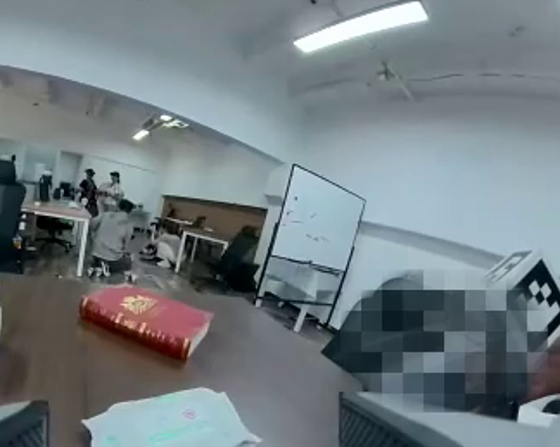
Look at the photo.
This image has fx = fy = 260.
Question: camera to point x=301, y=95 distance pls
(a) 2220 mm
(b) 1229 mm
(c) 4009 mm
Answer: (c) 4009 mm

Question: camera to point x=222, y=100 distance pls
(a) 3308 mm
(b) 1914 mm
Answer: (a) 3308 mm

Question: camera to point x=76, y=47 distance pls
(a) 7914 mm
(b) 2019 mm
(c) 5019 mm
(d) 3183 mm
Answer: (b) 2019 mm

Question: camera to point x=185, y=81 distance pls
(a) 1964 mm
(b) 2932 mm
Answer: (b) 2932 mm

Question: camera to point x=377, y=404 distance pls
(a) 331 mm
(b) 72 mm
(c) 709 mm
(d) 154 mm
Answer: (b) 72 mm

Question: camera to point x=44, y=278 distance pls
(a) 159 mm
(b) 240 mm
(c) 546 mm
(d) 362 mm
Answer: (c) 546 mm

